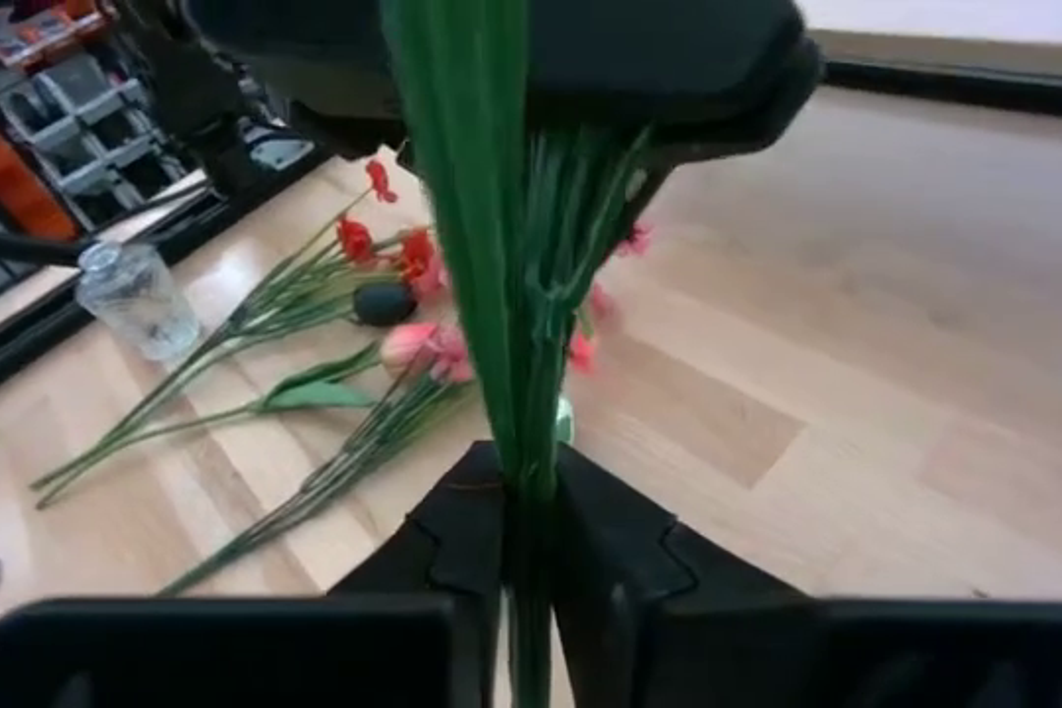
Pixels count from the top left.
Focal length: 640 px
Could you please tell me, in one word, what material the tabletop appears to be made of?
Wood
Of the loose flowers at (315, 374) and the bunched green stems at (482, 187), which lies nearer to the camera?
The bunched green stems
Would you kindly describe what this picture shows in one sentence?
A robot's gripper holds green stems above a wooden surface where red and pink flowers lie near a clear glass container.
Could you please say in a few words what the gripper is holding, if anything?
A bunch of green stems
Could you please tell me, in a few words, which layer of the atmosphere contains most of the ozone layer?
The stratosphere
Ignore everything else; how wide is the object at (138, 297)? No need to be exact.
Roughly 0.07 meters
